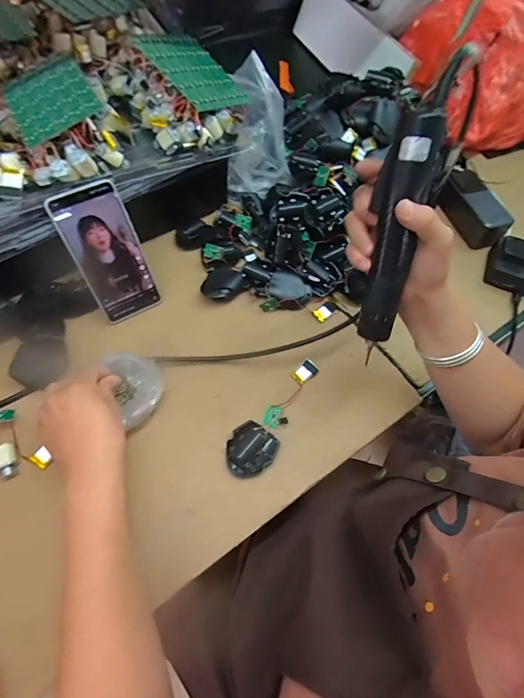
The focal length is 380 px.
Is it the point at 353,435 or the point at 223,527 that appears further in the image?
the point at 353,435

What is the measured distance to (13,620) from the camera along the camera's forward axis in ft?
1.139

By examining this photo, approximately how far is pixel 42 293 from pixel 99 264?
0.392 ft

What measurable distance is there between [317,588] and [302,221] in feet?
1.453

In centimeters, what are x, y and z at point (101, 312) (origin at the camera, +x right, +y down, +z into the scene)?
(-21.3, -4.9, 50.5)

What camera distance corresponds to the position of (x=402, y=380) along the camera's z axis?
0.499 m

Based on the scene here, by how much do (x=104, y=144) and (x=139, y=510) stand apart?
401 mm

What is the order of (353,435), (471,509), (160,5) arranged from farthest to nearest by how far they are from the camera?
(160,5) → (353,435) → (471,509)

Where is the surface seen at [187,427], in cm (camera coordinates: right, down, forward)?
(-8.6, 9.1, 44.2)

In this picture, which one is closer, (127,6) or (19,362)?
(19,362)

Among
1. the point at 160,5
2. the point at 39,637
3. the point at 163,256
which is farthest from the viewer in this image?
the point at 160,5

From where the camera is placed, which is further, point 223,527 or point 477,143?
point 477,143

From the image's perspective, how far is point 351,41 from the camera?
0.817 metres

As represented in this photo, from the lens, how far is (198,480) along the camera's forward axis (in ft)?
1.376

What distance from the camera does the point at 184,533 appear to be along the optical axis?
0.395 meters

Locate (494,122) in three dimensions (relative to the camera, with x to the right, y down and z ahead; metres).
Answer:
(0.425, -0.414, 0.697)

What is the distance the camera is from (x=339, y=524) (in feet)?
1.157

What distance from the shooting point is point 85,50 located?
19.69 inches

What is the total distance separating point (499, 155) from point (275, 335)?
604 millimetres

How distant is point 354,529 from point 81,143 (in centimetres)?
47.4

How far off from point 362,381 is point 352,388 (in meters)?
0.018

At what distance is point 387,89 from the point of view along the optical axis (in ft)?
2.052

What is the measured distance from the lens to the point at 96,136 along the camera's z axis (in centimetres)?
42.2
